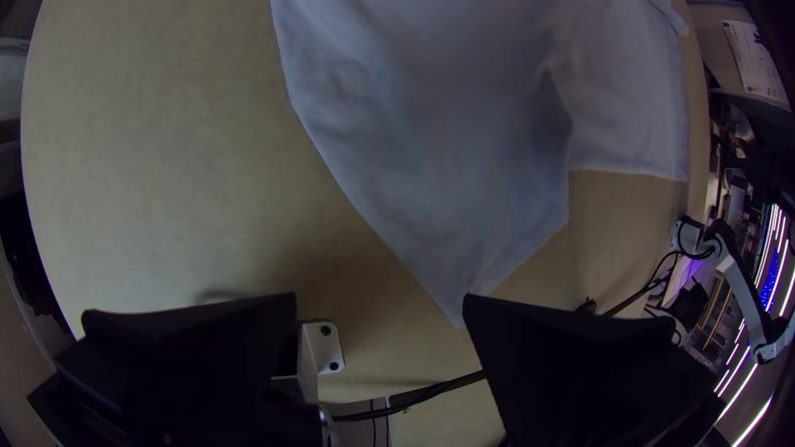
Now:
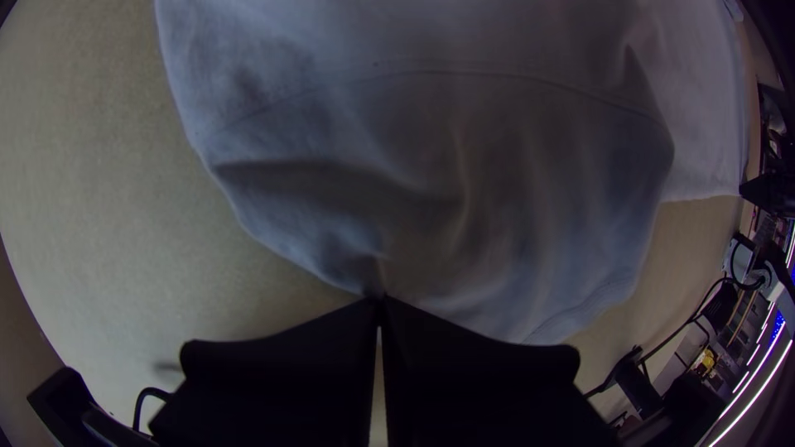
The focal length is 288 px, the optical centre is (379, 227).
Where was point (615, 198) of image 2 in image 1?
[543, 160]
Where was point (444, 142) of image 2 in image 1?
[436, 120]
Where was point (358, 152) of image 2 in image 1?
[392, 121]
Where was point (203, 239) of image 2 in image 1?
[286, 168]
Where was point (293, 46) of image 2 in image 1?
[361, 61]
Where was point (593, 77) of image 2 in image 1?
[523, 87]
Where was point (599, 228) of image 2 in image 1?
[534, 179]
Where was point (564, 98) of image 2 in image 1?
[503, 99]
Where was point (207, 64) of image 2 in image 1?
[309, 61]
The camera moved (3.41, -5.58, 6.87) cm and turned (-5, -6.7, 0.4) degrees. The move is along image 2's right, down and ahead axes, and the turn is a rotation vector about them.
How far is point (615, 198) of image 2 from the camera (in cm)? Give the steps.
In image 1: (543, 160)
Lens distortion: too large to triangulate
Depth: about 10.7 cm
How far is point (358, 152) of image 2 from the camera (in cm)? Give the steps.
In image 1: (392, 121)
Lens distortion: small
Corrected for the turn = (392, 121) rotated by (5, 6.7, -0.4) degrees = (426, 90)
Shift in x = 426 - 358 = 68 px
Pixels from centre = 426 - 379 = 47 px
Depth = (focal length * move right - pixels from centre * move ahead) / shift = (288 * 3.41 - 47 * 6.87) / 68 = (982.08 - 322.89) / 68 = 659.19 / 68 = 9.7 cm
